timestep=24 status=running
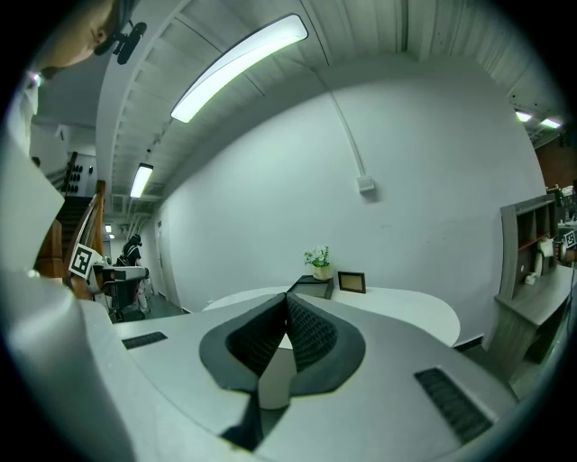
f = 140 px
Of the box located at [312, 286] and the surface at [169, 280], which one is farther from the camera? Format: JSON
{"answer": "surface at [169, 280]"}
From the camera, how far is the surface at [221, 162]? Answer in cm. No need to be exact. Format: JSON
{"answer_cm": 133}
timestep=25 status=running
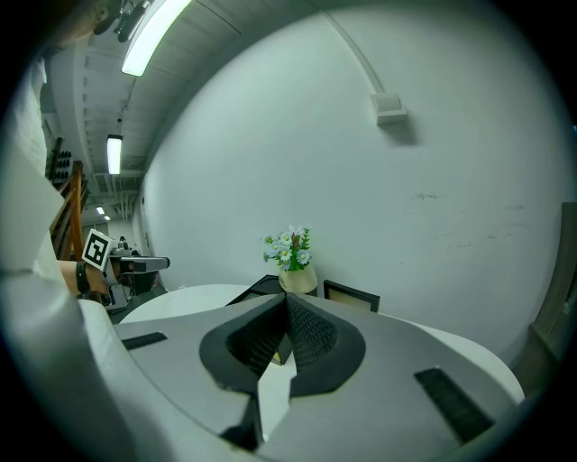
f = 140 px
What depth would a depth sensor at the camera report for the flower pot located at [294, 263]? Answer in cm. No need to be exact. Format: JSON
{"answer_cm": 35}
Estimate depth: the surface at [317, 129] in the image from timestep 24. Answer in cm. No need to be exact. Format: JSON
{"answer_cm": 86}
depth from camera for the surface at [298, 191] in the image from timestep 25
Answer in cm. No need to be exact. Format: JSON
{"answer_cm": 45}
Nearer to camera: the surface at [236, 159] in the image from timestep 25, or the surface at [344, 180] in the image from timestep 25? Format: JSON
{"answer": "surface at [344, 180] in the image from timestep 25"}
